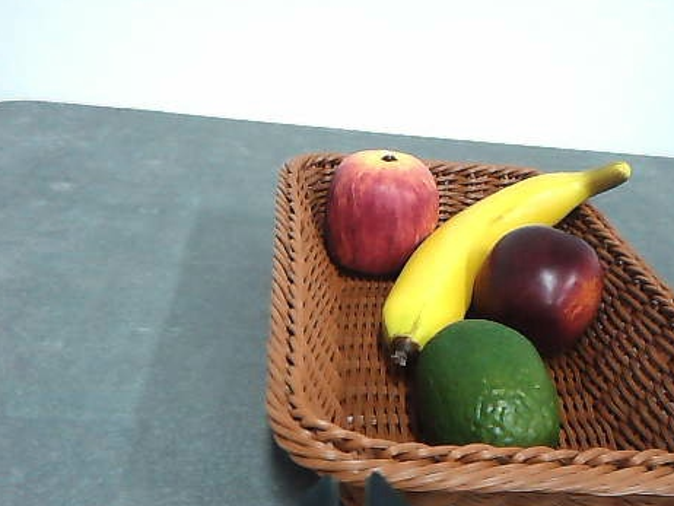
Imagine walking toward the camera from a point far beyond both objects along its line of sight. Which would you reach first, the avocado or the banana?
1) the banana 2) the avocado
-> 1)
Sliding the avocado straight sideways out of the frame, which way is the longer trip, right or left?
1) right 2) left
-> 2)
With x increasing to the right across the image, is the x-coordinate of the red apple less than that of the dark red-purple fruit @ [541, 283]?
1) no 2) yes
-> 2)
Suppose a coordinate system puts the red apple at a higher x than the dark red-purple fruit @ [541, 283]. Toward which image side, left or right, does x increase?
1) right 2) left
-> 2)
If you ran a tape measure from the lens to each object, which of the banana or the avocado would give the smaller reading?
1) the banana 2) the avocado
-> 2)
